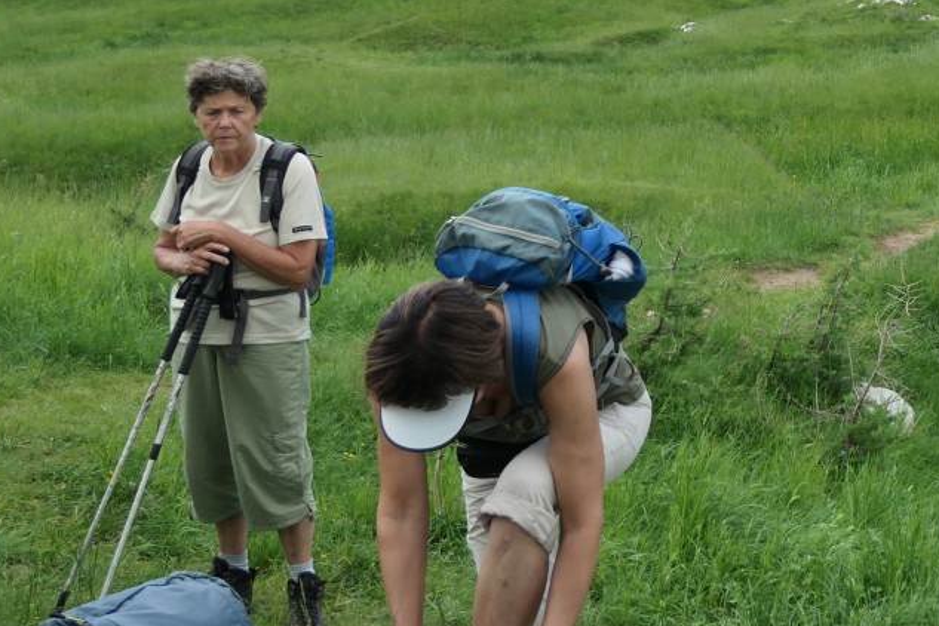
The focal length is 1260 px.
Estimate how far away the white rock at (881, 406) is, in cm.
780.9
